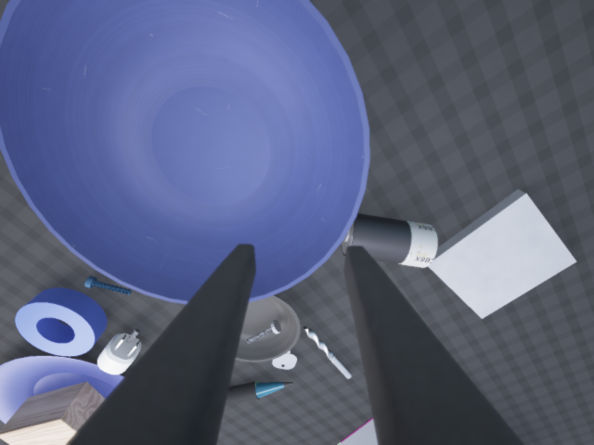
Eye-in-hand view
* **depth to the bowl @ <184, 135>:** 7.5 inches.
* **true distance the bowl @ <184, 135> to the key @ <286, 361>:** 9.2 inches.
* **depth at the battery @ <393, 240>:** 7.8 inches.
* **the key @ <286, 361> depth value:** 11.5 inches.
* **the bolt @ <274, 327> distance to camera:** 10.0 inches.
